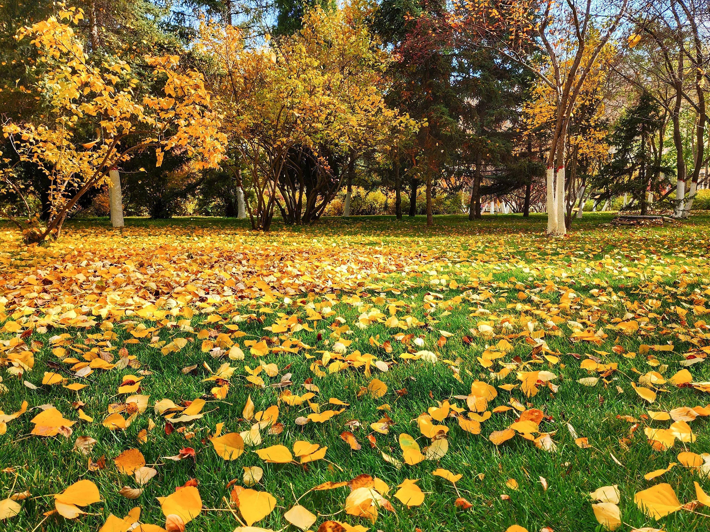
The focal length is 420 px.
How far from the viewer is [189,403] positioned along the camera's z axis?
1735 millimetres

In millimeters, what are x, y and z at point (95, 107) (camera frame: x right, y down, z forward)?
(-3283, -1999, 5286)

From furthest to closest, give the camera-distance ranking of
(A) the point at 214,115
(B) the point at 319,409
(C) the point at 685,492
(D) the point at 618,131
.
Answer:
(D) the point at 618,131 > (A) the point at 214,115 > (B) the point at 319,409 > (C) the point at 685,492

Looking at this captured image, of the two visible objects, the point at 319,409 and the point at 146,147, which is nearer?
the point at 319,409

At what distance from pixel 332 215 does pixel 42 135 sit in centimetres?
2227

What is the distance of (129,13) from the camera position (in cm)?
1319

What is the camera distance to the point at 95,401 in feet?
5.68

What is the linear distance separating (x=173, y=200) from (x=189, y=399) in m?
22.4

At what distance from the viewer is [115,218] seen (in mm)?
13719

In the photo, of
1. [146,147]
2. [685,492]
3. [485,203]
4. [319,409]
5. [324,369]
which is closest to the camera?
[685,492]

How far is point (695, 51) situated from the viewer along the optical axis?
1225cm

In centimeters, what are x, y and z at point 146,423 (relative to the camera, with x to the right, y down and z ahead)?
(-80, 60, 159)

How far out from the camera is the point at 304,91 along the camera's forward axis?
32.5 feet

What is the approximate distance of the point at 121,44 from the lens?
487 inches

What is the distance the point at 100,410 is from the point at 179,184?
2023 cm

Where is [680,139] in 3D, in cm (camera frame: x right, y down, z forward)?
(1328, -517, 1726)

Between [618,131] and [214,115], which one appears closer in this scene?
[214,115]

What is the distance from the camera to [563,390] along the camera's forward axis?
183cm

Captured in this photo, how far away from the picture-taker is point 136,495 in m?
1.19

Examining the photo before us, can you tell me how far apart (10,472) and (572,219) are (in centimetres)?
2308

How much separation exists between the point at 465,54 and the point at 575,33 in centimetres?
735

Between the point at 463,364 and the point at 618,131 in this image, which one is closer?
the point at 463,364

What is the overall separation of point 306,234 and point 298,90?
11.7 ft
